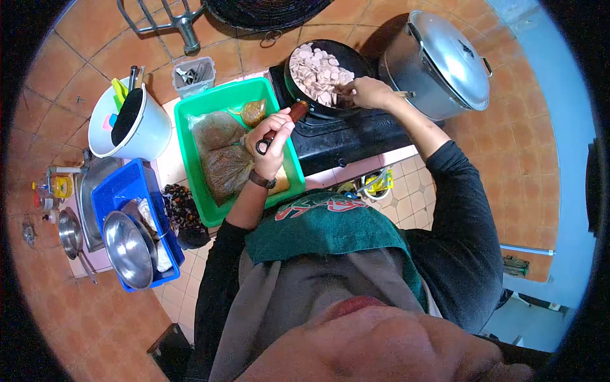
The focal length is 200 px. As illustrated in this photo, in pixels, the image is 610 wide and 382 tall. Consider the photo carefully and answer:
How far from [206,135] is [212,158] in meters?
0.07

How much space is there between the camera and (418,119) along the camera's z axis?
30.6cm

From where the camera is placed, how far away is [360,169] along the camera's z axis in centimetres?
69.9

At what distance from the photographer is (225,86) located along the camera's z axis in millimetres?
511

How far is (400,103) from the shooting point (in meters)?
0.32

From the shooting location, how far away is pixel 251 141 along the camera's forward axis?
32.7 centimetres

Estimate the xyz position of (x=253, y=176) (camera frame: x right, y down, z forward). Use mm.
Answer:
(-99, -24, 368)

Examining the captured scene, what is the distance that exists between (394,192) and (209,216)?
5.452ft

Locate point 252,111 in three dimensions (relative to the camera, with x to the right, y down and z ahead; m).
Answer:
(-0.167, -0.248, 0.577)

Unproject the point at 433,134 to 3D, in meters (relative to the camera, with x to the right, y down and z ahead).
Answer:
(0.244, -0.102, 0.301)

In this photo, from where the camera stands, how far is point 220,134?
539 millimetres

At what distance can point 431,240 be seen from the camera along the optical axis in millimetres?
245

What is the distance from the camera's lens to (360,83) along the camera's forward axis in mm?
357

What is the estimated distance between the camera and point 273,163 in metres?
0.34
